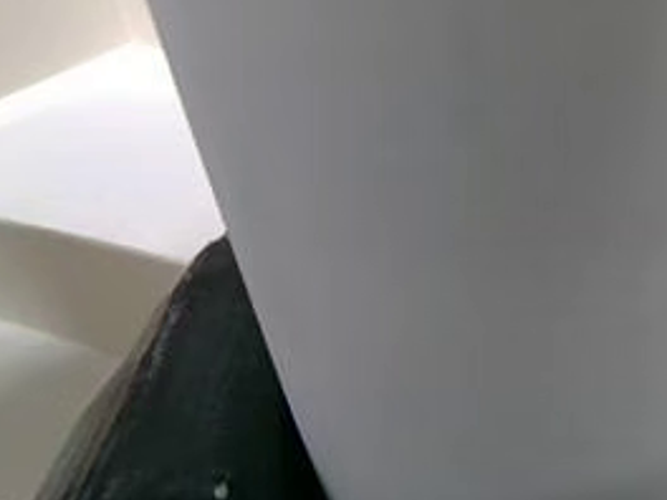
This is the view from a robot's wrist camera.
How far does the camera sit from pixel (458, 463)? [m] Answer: ~0.059 m
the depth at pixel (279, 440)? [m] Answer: ~0.064 m
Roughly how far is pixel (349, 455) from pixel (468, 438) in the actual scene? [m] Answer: ~0.009 m
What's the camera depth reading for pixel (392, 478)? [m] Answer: ~0.062 m
